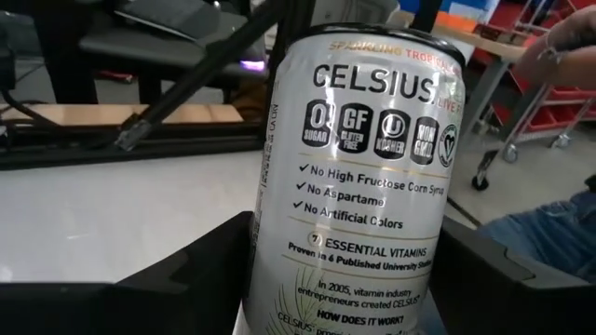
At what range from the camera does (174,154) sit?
42.3cm

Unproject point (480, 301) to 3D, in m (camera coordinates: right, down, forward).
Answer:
(0.041, 0.030, 0.068)

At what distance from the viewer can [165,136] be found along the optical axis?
439mm

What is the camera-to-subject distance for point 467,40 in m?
1.630

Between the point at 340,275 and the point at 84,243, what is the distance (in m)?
0.308

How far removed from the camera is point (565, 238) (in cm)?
63.3

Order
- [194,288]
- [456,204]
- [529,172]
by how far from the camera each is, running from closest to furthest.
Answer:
[194,288]
[456,204]
[529,172]

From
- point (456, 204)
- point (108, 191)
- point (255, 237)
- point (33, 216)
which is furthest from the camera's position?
point (456, 204)

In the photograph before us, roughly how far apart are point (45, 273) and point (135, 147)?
19.1cm

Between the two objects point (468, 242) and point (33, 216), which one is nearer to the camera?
point (468, 242)

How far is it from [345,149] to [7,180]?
413 millimetres

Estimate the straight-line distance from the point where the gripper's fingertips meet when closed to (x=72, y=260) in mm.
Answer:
276

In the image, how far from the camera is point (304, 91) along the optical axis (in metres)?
0.074

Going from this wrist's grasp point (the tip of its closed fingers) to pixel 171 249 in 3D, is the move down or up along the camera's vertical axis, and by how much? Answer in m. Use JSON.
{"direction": "down", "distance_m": 0.061}

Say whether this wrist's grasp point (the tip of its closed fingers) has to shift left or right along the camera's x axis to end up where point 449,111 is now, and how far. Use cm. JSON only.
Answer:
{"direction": "right", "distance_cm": 2.7}

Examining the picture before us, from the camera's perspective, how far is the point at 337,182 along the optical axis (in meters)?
0.069

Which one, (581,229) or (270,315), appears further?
(581,229)

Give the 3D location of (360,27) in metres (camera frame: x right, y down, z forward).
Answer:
(0.015, -0.035, 0.073)

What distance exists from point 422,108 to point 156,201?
1.134 ft

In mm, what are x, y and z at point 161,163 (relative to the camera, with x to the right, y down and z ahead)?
(-189, -10, 407)

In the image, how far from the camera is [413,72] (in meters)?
0.070

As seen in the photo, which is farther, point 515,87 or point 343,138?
point 515,87

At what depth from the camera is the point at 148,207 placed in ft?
1.117

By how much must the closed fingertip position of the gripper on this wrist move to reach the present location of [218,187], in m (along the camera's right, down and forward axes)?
(-0.118, 0.003, 0.286)

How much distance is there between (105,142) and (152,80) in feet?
0.923

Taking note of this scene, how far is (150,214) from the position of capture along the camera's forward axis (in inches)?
13.09

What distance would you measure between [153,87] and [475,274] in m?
0.685
